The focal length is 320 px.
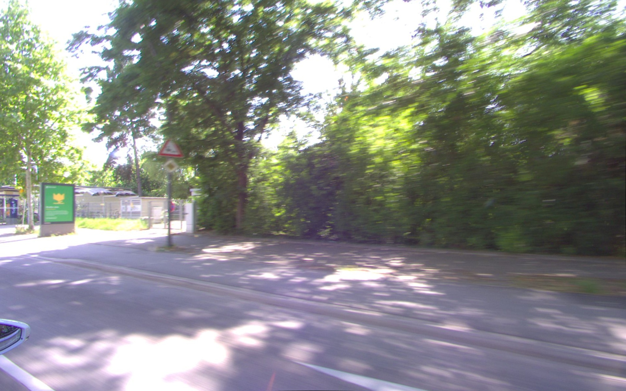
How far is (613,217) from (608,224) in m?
1.82

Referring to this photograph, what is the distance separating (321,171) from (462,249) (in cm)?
584

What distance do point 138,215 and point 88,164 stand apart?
5316 mm

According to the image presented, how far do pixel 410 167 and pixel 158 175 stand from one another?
2833 cm

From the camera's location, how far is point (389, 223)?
35.2ft

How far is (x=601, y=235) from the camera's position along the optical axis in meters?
7.72

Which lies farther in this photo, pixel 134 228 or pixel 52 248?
pixel 134 228

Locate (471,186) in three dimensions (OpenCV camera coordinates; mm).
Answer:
(4444, -403, 8995)

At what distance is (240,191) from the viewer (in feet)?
45.6

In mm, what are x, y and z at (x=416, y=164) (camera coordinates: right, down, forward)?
(3254, -1134, 10095)

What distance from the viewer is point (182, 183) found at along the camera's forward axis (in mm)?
35659

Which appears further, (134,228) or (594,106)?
(134,228)

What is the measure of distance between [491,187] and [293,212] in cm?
679

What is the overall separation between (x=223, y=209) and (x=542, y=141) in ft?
38.7

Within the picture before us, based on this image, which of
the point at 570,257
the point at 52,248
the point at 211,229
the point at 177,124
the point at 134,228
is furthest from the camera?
the point at 134,228

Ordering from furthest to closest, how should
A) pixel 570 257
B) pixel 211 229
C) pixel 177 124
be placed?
pixel 211 229, pixel 177 124, pixel 570 257

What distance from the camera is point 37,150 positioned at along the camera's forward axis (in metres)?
16.7

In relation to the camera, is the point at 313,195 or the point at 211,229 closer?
the point at 313,195

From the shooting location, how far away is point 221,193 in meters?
15.4

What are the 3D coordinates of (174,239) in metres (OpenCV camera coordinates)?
(-5.80, 1.55, 13.40)

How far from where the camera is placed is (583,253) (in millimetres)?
8013

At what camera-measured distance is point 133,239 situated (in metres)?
13.5

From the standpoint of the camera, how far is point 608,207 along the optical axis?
305 inches
